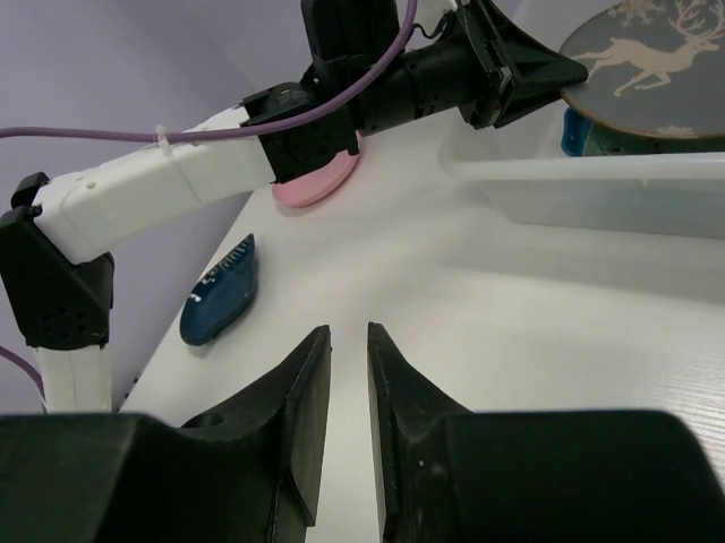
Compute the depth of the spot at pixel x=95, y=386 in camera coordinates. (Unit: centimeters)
42.0 centimeters

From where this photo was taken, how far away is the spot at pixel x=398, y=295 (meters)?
0.554 meters

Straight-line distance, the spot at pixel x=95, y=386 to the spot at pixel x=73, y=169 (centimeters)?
49.3 centimeters

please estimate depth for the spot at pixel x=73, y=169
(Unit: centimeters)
74.6 centimeters

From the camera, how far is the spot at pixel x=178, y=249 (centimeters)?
89.1 centimeters

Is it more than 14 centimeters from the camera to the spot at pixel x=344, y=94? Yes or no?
Yes

